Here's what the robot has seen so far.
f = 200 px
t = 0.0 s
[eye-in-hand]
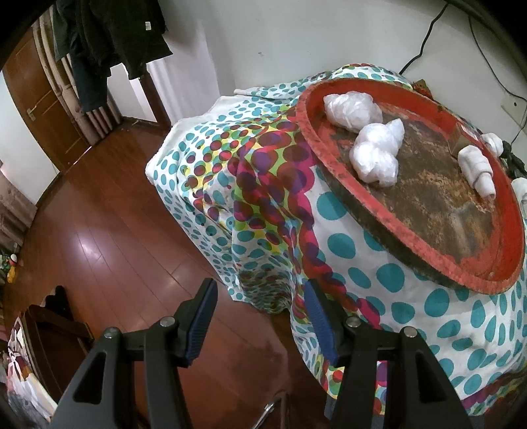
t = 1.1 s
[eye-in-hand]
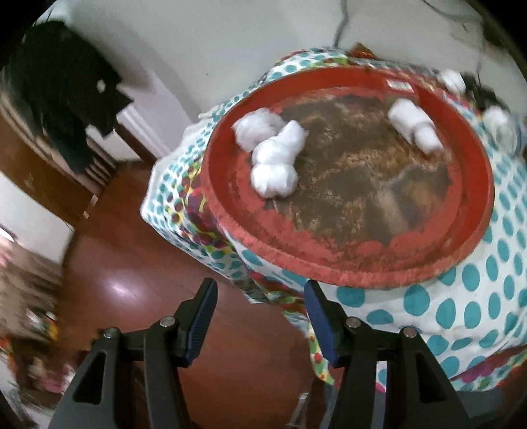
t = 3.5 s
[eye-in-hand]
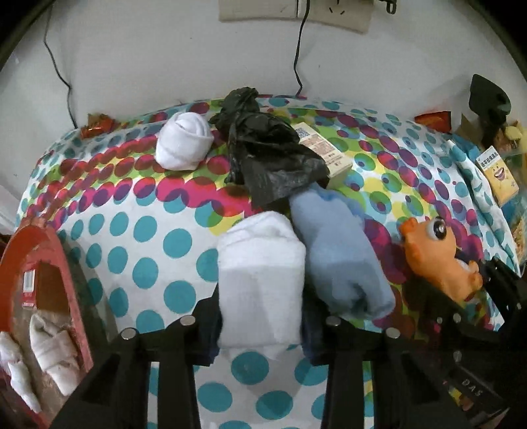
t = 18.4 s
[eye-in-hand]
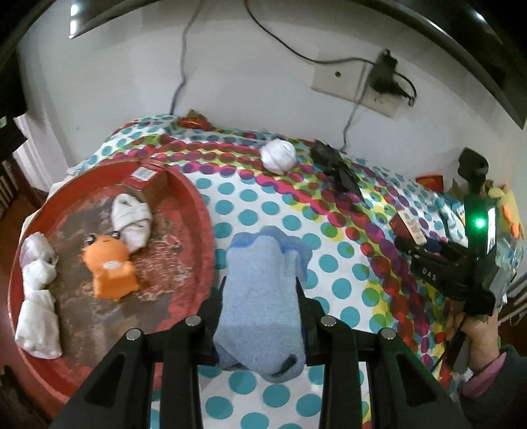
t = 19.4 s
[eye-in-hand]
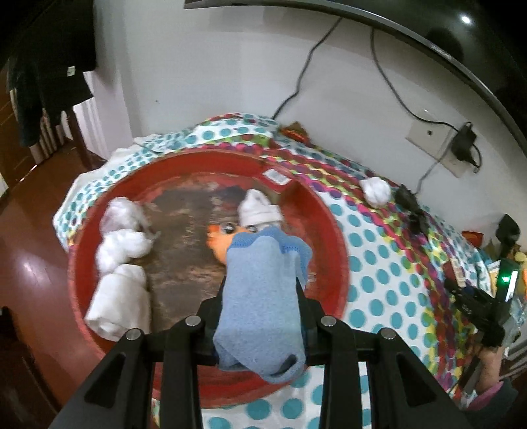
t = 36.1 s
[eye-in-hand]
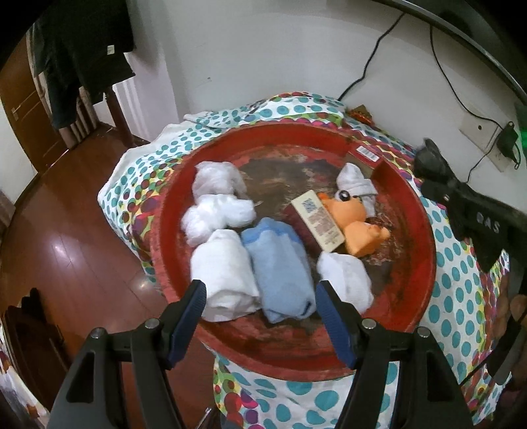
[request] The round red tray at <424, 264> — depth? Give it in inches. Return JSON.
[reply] {"answer_in": 6.8}
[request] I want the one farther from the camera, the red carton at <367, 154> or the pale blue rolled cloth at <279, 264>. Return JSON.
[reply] {"answer": "red carton"}
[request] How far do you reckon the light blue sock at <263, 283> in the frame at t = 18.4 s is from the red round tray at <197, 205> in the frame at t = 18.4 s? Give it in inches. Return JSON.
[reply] {"answer_in": 5.4}
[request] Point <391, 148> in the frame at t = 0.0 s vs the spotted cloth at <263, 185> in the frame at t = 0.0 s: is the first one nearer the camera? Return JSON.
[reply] {"answer": true}
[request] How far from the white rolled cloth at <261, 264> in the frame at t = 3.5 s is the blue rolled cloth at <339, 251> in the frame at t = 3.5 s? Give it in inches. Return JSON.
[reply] {"answer_in": 1.6}
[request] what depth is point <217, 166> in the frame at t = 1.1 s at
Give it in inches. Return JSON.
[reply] {"answer_in": 8.3}
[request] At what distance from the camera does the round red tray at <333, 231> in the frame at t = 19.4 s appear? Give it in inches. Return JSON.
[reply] {"answer_in": 9.1}
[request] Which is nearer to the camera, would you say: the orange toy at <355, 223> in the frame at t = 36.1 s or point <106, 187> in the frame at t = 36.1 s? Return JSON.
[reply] {"answer": "orange toy at <355, 223> in the frame at t = 36.1 s"}
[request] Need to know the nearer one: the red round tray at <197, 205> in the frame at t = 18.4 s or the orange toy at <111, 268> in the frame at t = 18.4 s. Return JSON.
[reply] {"answer": "orange toy"}
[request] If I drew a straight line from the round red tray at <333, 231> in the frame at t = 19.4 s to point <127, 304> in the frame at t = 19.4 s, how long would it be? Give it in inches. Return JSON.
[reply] {"answer_in": 9.0}
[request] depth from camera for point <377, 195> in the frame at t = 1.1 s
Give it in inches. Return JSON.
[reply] {"answer_in": 6.2}
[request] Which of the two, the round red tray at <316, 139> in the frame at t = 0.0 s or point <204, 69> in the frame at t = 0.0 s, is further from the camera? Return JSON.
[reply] {"answer": "point <204, 69> in the frame at t = 0.0 s"}
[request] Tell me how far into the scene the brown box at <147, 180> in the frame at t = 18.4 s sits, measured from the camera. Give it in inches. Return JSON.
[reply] {"answer_in": 8.2}
